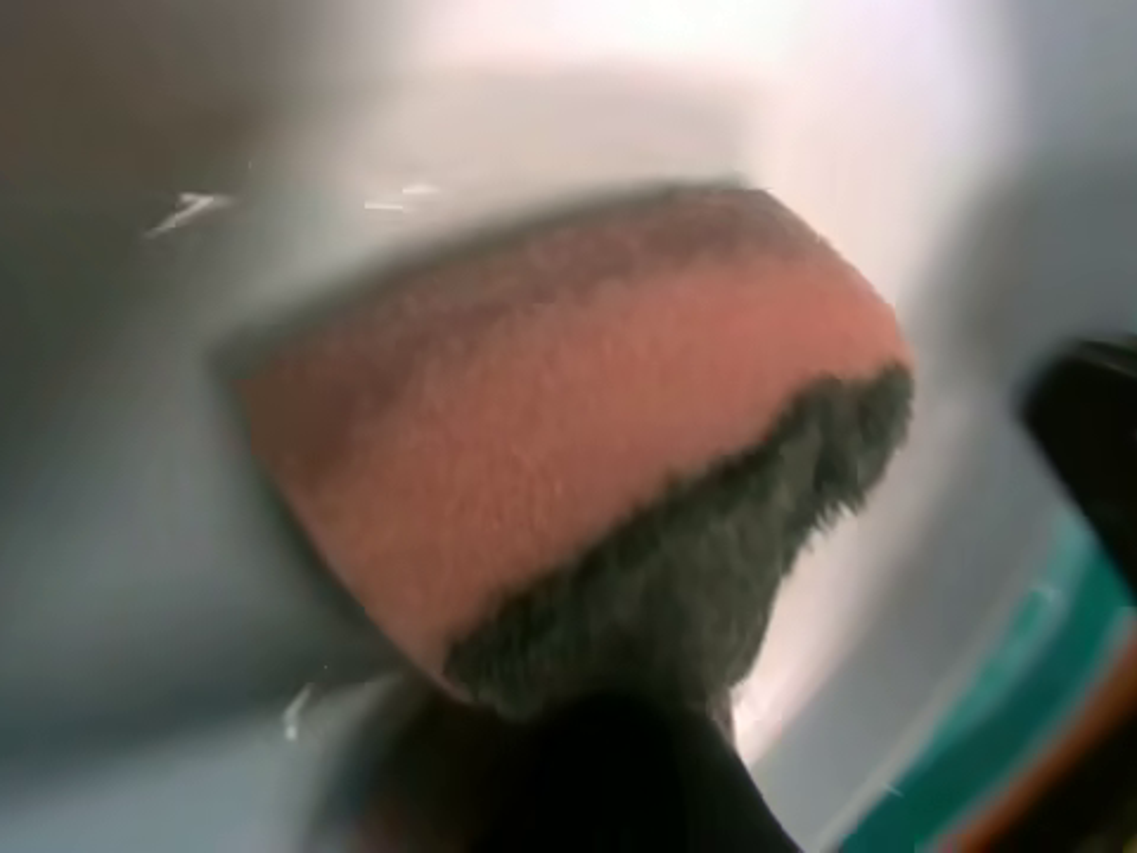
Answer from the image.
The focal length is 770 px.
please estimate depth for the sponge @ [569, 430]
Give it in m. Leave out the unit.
0.074
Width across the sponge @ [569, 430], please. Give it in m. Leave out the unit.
0.068
